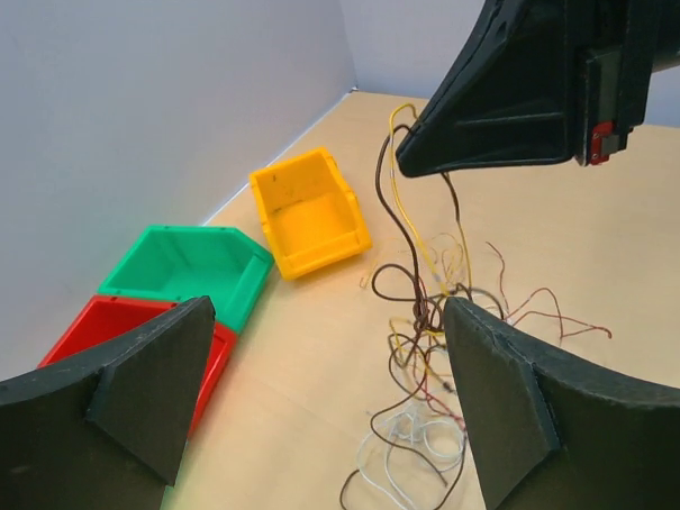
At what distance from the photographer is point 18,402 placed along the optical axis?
65 millimetres

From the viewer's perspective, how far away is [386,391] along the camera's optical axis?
44.2 cm

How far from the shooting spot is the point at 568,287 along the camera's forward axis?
0.476 meters

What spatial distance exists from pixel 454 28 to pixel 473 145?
63.5 centimetres

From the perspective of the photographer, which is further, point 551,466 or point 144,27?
point 144,27

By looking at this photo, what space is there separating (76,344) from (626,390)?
557 mm

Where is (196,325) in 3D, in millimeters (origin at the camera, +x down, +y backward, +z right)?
(22, -136, -44)

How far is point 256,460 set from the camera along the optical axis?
0.425 m

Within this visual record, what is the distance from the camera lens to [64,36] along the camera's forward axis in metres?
0.495

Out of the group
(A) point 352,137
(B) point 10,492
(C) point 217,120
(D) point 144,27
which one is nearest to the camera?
(B) point 10,492

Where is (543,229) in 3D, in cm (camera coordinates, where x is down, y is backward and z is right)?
(-3.1, -54.0, 25.2)

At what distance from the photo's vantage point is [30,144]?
1.638 feet

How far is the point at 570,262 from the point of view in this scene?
497 millimetres

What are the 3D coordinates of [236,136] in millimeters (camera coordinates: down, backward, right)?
(-196, -728, -171)

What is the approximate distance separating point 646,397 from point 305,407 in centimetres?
42.1

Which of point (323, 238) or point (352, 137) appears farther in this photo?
point (352, 137)

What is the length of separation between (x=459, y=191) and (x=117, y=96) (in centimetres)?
47.1

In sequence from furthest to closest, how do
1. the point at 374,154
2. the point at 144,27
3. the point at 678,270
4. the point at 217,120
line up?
the point at 374,154 → the point at 217,120 → the point at 144,27 → the point at 678,270

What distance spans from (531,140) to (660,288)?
0.359 m

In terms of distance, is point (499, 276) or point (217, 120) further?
point (217, 120)

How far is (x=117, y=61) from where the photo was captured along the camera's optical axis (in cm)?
54.7

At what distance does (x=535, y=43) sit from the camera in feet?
0.566

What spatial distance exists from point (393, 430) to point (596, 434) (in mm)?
380
